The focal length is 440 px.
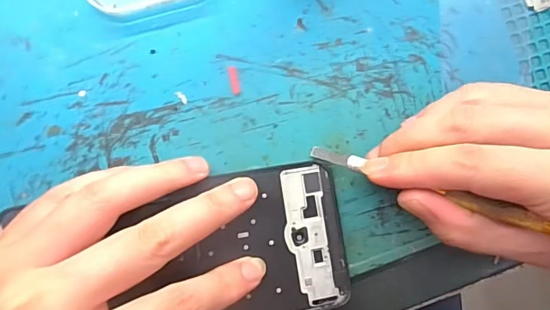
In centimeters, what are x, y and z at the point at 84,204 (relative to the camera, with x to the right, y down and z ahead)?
(-7.4, 1.9, 18.0)

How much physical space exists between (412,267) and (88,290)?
0.16 m

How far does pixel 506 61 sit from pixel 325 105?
10.8 cm

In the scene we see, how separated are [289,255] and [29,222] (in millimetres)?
113

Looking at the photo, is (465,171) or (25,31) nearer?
(465,171)

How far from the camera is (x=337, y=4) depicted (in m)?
0.23

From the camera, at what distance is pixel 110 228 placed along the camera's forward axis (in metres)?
0.19

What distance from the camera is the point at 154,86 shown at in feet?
0.73

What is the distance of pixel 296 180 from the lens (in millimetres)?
225

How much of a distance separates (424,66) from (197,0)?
0.414 feet

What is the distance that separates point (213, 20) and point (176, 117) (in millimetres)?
53

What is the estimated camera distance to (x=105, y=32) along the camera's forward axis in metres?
0.22

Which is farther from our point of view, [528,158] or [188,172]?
[188,172]

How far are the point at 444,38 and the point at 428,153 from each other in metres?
0.09

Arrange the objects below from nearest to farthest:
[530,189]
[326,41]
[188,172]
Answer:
[530,189]
[188,172]
[326,41]

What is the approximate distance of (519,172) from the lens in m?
0.17

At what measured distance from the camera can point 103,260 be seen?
17.3cm

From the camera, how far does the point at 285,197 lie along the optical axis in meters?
0.22

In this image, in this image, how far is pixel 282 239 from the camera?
22.2 centimetres

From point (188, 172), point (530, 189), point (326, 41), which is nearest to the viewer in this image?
point (530, 189)

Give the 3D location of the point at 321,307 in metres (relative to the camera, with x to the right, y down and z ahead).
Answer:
(0.024, 0.075, 0.222)

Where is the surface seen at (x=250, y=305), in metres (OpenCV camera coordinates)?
(-0.011, 0.072, 0.218)
